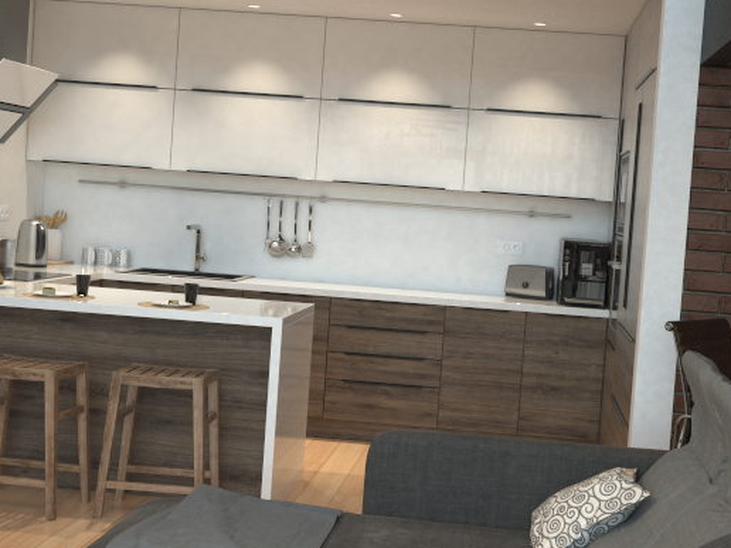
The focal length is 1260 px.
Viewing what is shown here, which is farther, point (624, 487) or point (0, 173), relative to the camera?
point (0, 173)

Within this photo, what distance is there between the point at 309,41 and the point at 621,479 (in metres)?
4.35

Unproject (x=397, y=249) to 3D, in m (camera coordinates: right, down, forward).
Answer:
(0.19, -0.15, 7.59)

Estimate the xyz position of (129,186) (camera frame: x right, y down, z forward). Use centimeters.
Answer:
(-143, -54, 773)

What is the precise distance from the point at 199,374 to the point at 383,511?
160cm

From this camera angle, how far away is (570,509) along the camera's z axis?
352 cm

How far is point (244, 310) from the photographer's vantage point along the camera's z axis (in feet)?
18.0

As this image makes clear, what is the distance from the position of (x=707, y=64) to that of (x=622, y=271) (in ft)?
4.76

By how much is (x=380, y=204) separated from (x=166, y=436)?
250 cm

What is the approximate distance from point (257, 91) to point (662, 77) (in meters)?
2.96

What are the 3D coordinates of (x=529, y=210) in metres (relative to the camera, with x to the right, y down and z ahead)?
(0.98, -0.38, 7.48)

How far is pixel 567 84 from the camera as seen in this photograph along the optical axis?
7099mm

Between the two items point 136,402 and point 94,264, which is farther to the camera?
point 94,264

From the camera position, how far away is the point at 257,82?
7.33m

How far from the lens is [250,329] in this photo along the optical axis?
550 cm

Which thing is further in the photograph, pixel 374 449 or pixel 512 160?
pixel 512 160

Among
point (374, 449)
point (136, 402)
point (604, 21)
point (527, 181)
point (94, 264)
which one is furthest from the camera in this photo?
point (94, 264)

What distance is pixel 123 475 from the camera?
5482 millimetres

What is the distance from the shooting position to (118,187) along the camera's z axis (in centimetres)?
779

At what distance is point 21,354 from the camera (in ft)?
18.5

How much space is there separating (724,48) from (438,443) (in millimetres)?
1818

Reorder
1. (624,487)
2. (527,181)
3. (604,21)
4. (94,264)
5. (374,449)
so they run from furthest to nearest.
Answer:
1. (94,264)
2. (527,181)
3. (604,21)
4. (374,449)
5. (624,487)

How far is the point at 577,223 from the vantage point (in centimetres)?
745
